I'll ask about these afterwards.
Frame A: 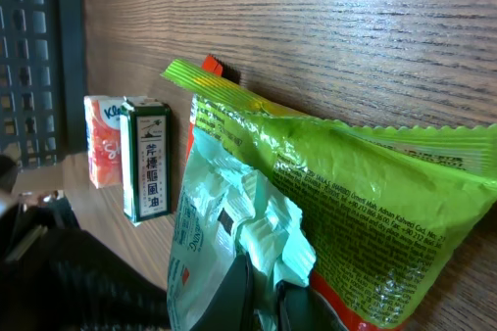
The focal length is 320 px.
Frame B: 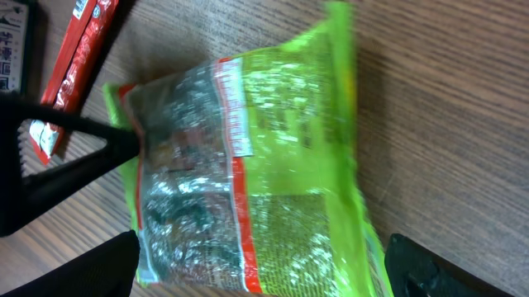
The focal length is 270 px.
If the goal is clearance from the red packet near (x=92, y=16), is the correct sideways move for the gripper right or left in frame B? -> Right
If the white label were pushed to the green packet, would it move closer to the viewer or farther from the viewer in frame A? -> Closer
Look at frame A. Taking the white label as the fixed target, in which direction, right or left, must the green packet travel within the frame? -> Left
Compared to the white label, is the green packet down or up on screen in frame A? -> Down
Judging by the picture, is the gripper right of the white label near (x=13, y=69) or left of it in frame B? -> Right
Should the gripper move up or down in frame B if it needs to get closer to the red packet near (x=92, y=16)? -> Up
